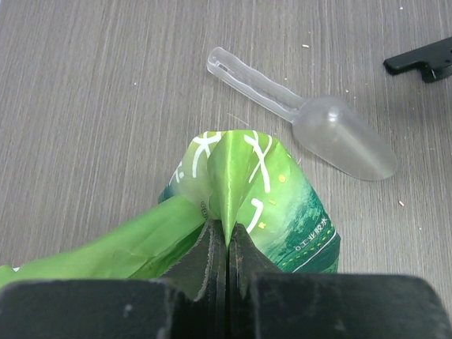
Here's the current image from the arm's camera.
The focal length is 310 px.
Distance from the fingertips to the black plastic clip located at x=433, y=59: 337 millimeters.
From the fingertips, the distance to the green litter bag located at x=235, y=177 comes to 30 millimeters.
